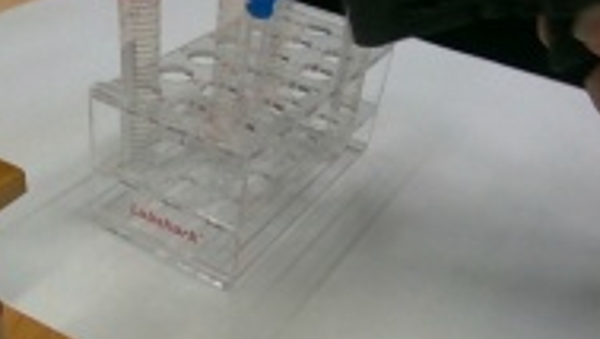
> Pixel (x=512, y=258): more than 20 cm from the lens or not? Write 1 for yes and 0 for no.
1
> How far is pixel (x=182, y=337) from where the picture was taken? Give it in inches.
The depth is 10.8 in.
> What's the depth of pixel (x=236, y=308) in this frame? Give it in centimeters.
Estimated at 29.4 cm.
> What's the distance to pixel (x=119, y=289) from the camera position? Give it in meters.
About 0.292 m.
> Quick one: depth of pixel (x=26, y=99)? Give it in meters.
I'd estimate 0.416 m.
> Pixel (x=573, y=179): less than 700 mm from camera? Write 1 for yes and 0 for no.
1
